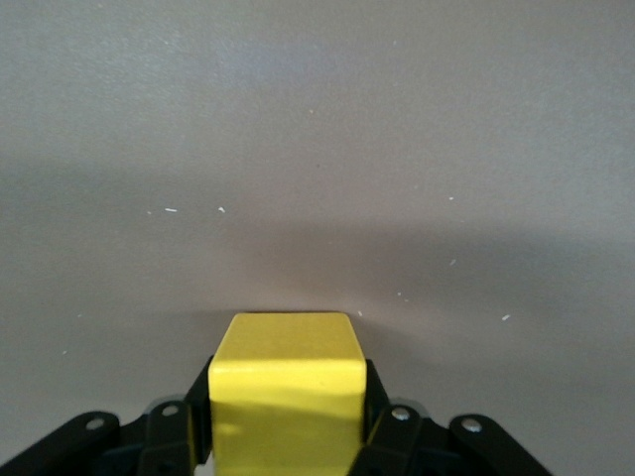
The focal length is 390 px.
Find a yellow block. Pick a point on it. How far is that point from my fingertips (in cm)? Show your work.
Where the fingertips would meet: at (294, 379), depth ≈ 16.4 cm
Yellow block: at (288, 372), depth ≈ 12.6 cm
Forward = object depth − fingertip depth = 12.6 − 16.4 = -3.8 cm
Right of the fingertips ≈ 0.0 cm
Down from the fingertips ≈ -1.6 cm
Straight-line distance = √(forward² + right² + down²) = √((-3.8)² + 0.0² + (-1.6)²) = 4.1 cm
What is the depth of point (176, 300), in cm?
16.9
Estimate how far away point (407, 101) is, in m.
0.150
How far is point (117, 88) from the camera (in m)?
0.151
